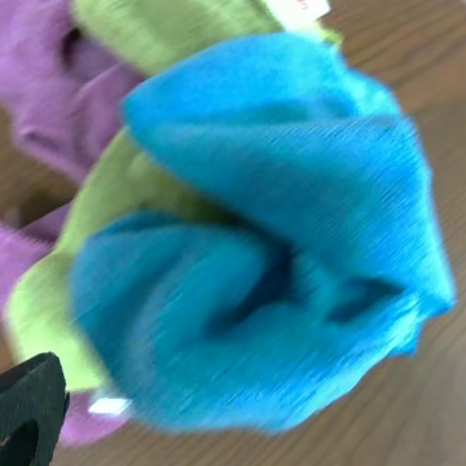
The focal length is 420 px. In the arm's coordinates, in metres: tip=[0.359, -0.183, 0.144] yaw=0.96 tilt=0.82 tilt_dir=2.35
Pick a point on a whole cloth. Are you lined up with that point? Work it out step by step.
Whole cloth: pixel (241, 316)
Spot straight below the gripper: (235, 388)
Gap right in the image ~ 0.004 m
Gap up in the image ~ 0.026 m
Image right, in the arm's axes = (cos(yaw), sin(yaw)) = (cos(0.96), sin(0.96)) = (0.574, 0.819)
Image up, in the arm's axes = (-sin(yaw), cos(yaw)) = (-0.819, 0.574)
Move = gap right * image right + gap up * image up = 0.004 * (0.574, 0.819) + 0.026 * (-0.819, 0.574) = (-0.019, 0.018) m
Goal = tip + move = (0.359, -0.183) + (-0.019, 0.018) = (0.340, -0.165) m
Distance to move = sqrt((-0.019)**2 + 0.018**2) = 0.026 m
Lined up (within 0.02 m)? 0.026 >= 0.02, so no
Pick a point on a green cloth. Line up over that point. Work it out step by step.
Green cloth: pixel (157, 31)
Spot straight below the gripper: (235, 388)
Gap right in the image ~ -0.041 m
Gap up in the image ~ 0.161 m
Image right, in the arm's axes = (cos(yaw), sin(yaw)) = (cos(0.96), sin(0.96)) = (0.574, 0.819)
Image up, in the arm's axes = (-sin(yaw), cos(yaw)) = (-0.819, 0.574)
Move = gap right * image right + gap up * image up = -0.041 * (0.574, 0.819) + 0.161 * (-0.819, 0.574) = (-0.155, 0.059) m
Goal = tip + move = (0.359, -0.183) + (-0.155, 0.059) = (0.204, -0.124) m
Distance to move = sqrt((-0.155)**2 + 0.059**2) = 0.166 m
Lined up already (within 0.02 m)? 0.166 >= 0.02, so no
